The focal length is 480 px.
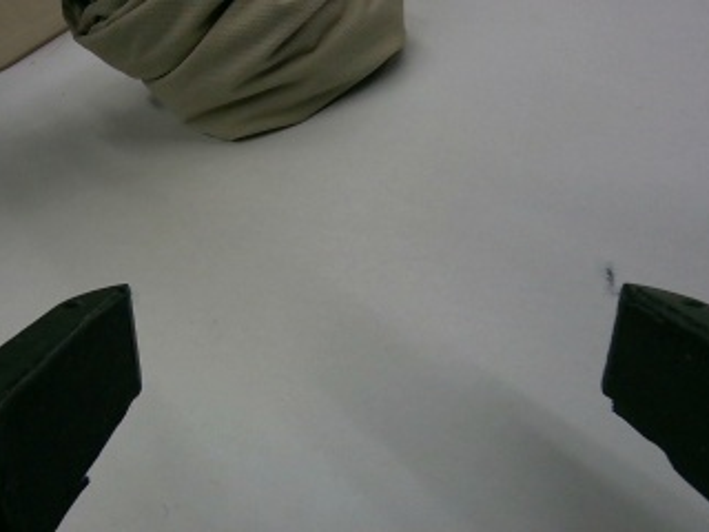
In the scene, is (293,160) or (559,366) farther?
(293,160)

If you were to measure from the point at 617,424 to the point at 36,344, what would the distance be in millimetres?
128

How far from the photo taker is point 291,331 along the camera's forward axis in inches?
6.31

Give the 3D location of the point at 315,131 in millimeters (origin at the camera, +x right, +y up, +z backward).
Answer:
(-18, 62, -223)

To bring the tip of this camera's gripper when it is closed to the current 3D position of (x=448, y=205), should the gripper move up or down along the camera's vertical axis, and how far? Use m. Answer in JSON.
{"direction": "up", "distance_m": 0.029}

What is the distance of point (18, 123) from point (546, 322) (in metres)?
0.336

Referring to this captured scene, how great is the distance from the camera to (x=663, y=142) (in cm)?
17.5

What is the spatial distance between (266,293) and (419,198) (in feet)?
0.221

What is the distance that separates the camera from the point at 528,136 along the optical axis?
0.191 m

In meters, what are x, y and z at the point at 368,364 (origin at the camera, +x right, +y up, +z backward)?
(0.004, -0.030, -0.148)

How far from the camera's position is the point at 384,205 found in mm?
186

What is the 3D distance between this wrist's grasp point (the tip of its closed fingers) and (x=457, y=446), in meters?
0.051

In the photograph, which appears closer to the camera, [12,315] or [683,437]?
[683,437]

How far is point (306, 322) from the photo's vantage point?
162 mm

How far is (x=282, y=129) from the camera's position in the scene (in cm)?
23.0

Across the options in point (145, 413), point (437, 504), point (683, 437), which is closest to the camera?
point (683, 437)

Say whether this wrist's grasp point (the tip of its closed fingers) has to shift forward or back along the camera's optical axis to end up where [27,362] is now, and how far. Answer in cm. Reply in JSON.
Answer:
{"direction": "back", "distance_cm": 5.1}

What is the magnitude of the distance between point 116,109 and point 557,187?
248 millimetres

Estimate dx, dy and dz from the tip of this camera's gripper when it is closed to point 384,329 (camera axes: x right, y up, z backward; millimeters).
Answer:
(7, -14, -41)

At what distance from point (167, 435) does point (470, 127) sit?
16.3 cm

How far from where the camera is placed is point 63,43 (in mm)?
365

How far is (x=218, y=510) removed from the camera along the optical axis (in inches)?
5.14

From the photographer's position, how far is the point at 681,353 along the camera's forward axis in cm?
7.6

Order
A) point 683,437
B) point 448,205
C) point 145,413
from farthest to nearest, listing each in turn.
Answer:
point 448,205, point 145,413, point 683,437

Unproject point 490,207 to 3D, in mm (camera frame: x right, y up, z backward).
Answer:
(48, 21, -174)

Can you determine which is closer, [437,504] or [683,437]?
[683,437]

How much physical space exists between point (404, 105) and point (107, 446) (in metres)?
0.180
